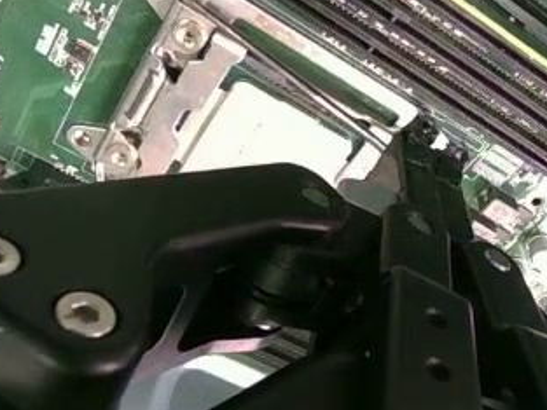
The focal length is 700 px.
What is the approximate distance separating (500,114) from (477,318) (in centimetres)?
10.0

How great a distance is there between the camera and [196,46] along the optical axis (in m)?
0.185

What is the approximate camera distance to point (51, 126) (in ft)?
0.708

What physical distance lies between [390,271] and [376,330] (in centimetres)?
1.1

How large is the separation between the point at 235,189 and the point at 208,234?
1.3 cm

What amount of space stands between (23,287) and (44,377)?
10 millimetres

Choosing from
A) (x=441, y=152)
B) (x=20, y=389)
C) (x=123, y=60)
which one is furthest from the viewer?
(x=123, y=60)

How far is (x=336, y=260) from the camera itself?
111 mm

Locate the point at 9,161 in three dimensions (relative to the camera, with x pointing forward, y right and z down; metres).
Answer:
(0.226, -0.081, -0.014)

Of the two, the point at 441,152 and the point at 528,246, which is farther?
the point at 528,246

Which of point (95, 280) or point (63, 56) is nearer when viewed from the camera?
point (95, 280)

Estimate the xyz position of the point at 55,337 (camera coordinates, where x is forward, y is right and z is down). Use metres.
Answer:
(0.073, -0.022, 0.013)

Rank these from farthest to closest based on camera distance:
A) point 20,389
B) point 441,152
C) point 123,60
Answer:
point 123,60 > point 441,152 > point 20,389

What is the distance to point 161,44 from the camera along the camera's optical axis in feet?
0.618

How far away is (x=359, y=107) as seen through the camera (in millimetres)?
195

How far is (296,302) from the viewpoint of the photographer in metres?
0.112

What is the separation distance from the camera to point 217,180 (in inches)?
4.22

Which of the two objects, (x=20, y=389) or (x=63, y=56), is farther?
(x=63, y=56)

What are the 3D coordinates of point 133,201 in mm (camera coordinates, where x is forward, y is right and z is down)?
(95, -18, 0)

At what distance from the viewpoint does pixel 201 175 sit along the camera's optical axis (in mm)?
107

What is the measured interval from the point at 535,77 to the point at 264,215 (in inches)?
4.24

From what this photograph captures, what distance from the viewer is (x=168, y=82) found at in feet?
0.635

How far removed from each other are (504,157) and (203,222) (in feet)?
0.427
